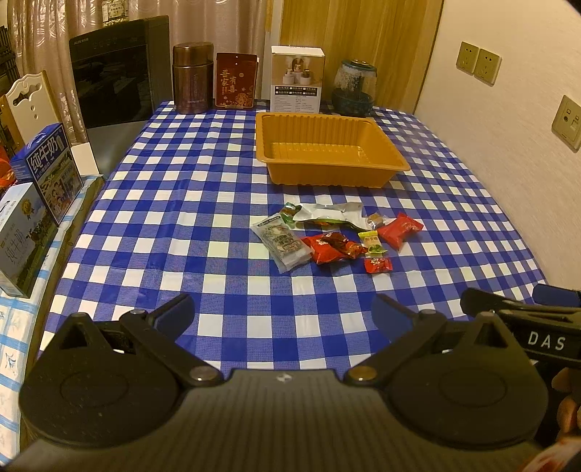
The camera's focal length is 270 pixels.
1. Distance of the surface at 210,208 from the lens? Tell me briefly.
41.7 cm from the camera.
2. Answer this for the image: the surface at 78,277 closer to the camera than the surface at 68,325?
no
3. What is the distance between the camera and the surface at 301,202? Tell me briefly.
Close to 45.5 cm.
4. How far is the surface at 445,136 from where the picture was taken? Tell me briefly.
70.2 cm or so.
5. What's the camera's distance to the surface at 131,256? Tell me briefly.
About 33.4 cm from the camera.
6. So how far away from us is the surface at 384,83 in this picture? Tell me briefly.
Somewhere near 76.5 cm.
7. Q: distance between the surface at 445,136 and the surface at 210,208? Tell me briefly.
73.2 cm
